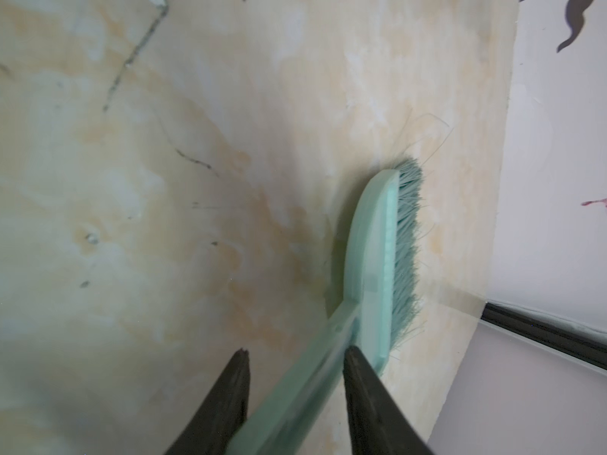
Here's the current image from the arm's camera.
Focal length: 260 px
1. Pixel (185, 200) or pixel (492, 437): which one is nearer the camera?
Pixel (185, 200).
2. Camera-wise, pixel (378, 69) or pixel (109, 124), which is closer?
Pixel (109, 124).
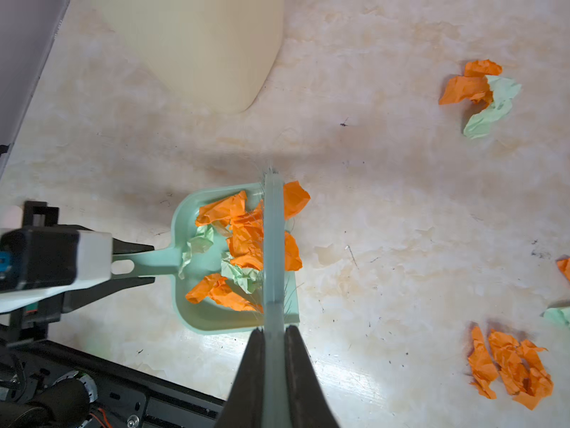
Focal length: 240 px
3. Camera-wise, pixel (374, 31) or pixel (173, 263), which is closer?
Pixel (173, 263).
